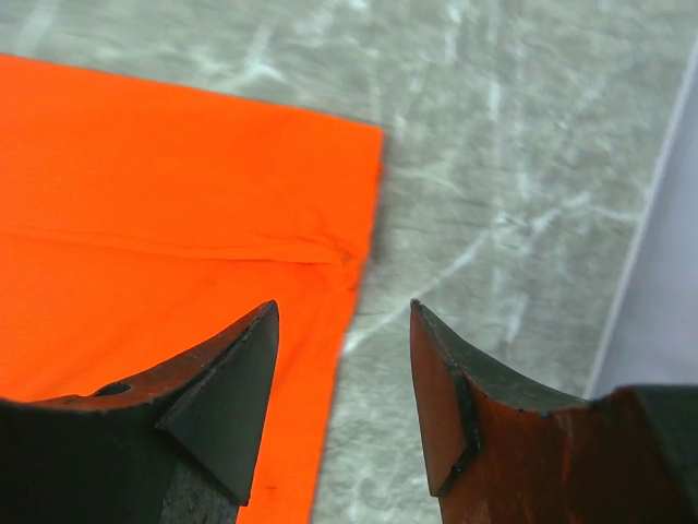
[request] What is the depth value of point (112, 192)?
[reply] about 0.25 m
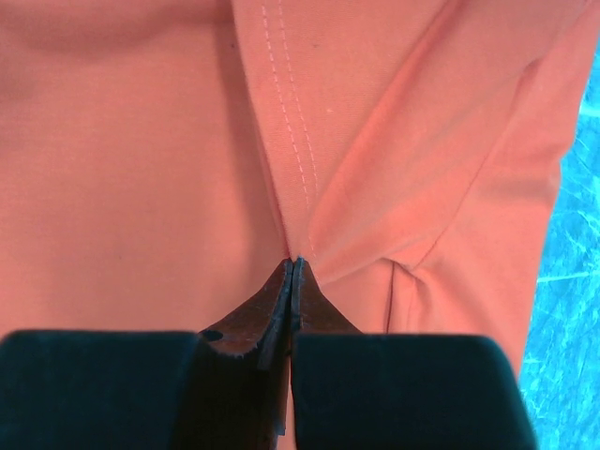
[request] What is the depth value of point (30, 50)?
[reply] about 0.14 m
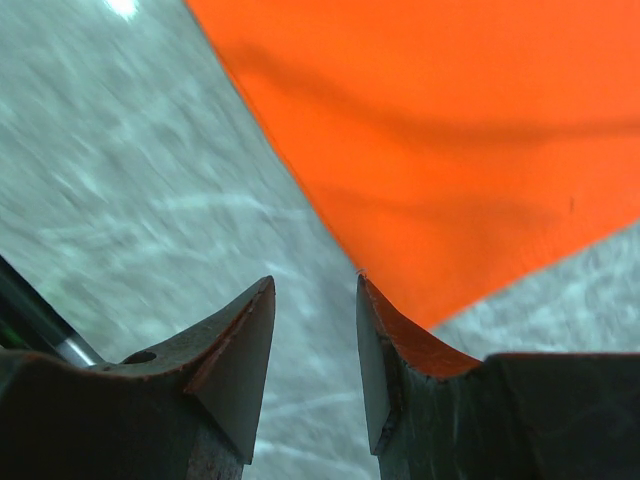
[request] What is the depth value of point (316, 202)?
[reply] about 0.19 m
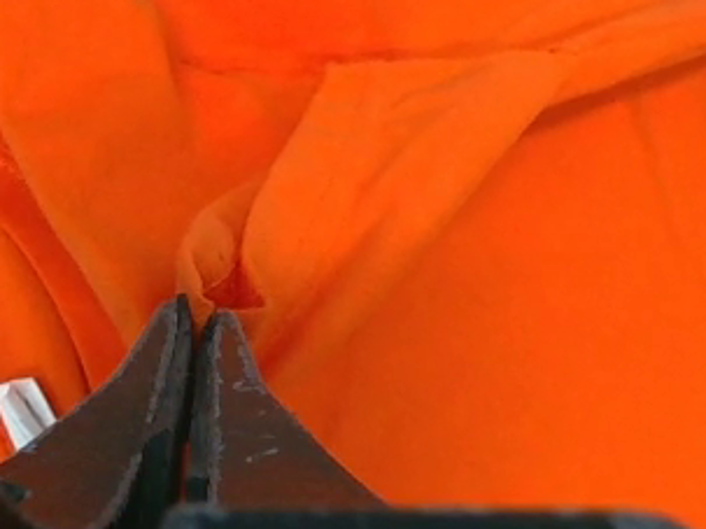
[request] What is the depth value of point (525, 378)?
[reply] about 0.32 m
